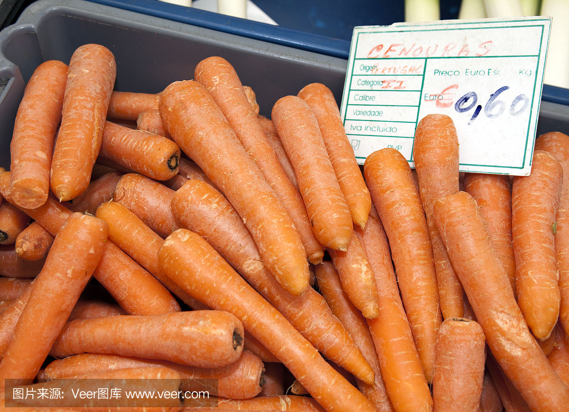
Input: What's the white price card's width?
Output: 15.2 centimeters
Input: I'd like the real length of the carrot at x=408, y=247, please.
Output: 16.6 centimeters
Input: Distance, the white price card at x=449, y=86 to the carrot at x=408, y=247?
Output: 13.5 centimeters
